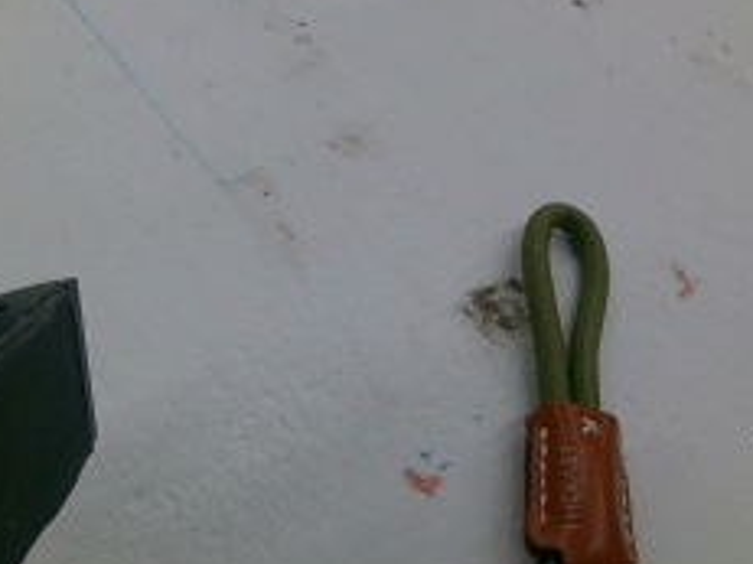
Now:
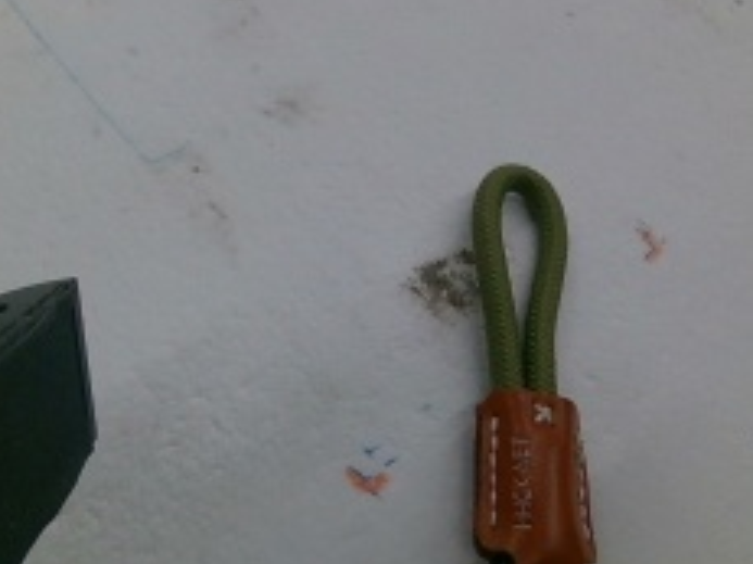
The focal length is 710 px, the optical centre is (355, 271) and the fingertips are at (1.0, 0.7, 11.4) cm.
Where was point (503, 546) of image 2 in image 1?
[554, 542]
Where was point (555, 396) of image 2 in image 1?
[600, 411]
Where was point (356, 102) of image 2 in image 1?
[414, 141]
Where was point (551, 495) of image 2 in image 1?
[597, 500]
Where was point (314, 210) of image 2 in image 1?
[375, 235]
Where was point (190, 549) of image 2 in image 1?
[259, 534]
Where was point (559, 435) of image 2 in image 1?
[603, 446]
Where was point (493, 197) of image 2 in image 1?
[542, 231]
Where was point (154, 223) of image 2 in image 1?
[228, 238]
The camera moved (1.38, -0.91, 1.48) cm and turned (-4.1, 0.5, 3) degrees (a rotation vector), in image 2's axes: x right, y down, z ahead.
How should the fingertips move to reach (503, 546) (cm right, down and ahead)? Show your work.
Match in image 1: (554, 542)
Lens distortion: small
Corrected for the turn = (554, 542) rotated by (4.1, -0.5, -3) degrees = (555, 474)
Shift in y = 474 − 546 = -72 px
Pixels from centre = 474 − 271 = 203 px
Depth = (focal length × move down − pixels from centre × move ahead) ÷ shift = (710 × (-0.91) − 203 × 1.48) ÷ (-72) = (-646.1 − 300.44) ÷ (-72) = -946.54 ÷ (-72) = 13.1 cm
Right of the camera = (x − centre x) × depth ÷ focal length = (503 − 355) × 13.1 ÷ 710 = 2.7 cm
Down from the camera = (y − centre y) × depth ÷ focal length = (546 − 271) × 13.1 ÷ 710 = 5.1 cm
Offset = (right, down, depth) − fingertips = (2.7, 5.1, 13.1) − (1.0, 0.7, 11.4) = (1.7, 4.4, 1.7) cm
If I closed now, would that point be between the fingertips? no
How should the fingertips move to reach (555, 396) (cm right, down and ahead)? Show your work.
Match in image 1: (600, 411)
Lens distortion: small
Corrected for the turn = (600, 411) rotated by (4.1, -0.5, -3) degrees = (596, 346)
Shift in y = 346 − 396 = -50 px
Pixels from centre = 346 − 271 = 75 px
Depth = (focal length × move down − pixels from centre × move ahead) ÷ shift = (710 × (-0.91) − 75 × 1.48) ÷ (-50) = (-646.1 − 111) ÷ (-50) = -757.1 ÷ (-50) = 15.1 cm
Right of the camera = (x − centre x) × depth ÷ focal length = (555 − 355) × 15.1 ÷ 710 = 4.3 cm
Down from the camera = (y − centre y) × depth ÷ focal length = (396 − 271) × 15.1 ÷ 710 = 2.7 cm
Offset = (right, down, depth) − fingertips = (4.3, 2.7, 15.1) − (1.0, 0.7, 11.4) = (3.3, 2.0, 3.7) cm
If I closed now, would that point be between the fingertips? no
